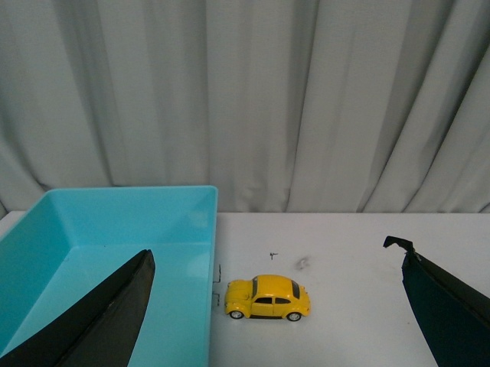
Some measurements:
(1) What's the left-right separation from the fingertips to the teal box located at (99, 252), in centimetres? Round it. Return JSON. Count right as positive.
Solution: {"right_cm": -23}
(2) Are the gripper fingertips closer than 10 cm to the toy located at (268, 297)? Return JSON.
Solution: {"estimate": false}
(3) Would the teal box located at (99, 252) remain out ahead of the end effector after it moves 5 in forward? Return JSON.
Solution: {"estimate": true}
